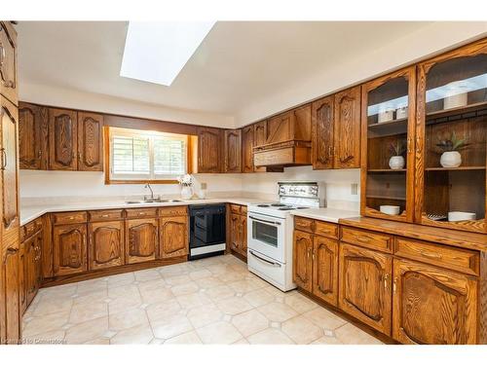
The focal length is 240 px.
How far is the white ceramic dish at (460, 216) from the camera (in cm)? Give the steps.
Endpoints: (447, 216), (476, 216)
Physical size: about 19.6 cm
Apparent size = 476 - 447 = 29 px
Depth = focal length * physical size / apparent size = 240 * 19.6 / 29 = 162.2 cm
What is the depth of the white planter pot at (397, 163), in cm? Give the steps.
Endpoints: (388, 162), (404, 162)
Physical size: about 13.9 cm
Apparent size = 404 - 388 = 16 px
Depth = focal length * physical size / apparent size = 240 * 13.9 / 16 = 208.5 cm
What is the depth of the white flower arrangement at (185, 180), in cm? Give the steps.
Endpoints: (177, 179), (194, 179)
Physical size: about 26.9 cm
Apparent size = 194 - 177 = 17 px
Depth = focal length * physical size / apparent size = 240 * 26.9 / 17 = 379.8 cm
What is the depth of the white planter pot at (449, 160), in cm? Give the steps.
Endpoints: (439, 159), (461, 159)
Physical size: about 15.8 cm
Apparent size = 461 - 439 = 22 px
Depth = focal length * physical size / apparent size = 240 * 15.8 / 22 = 172.4 cm
